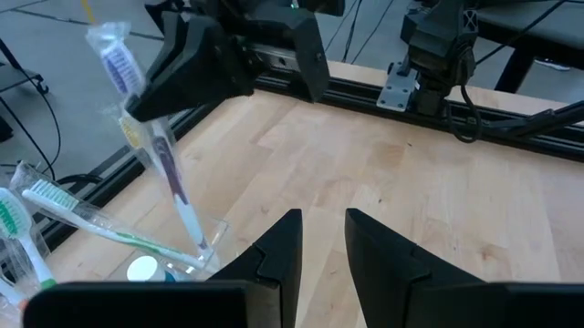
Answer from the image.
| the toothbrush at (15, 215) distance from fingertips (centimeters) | 19.3 |
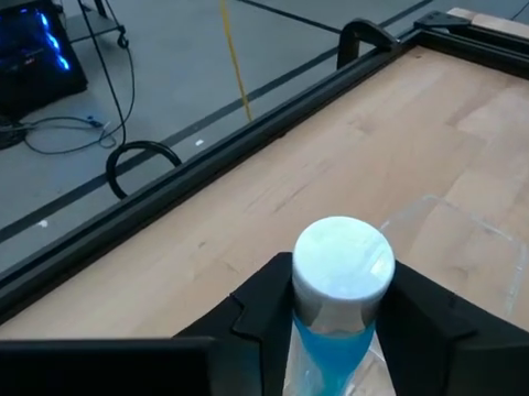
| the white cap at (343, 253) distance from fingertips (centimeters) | 2.4 |
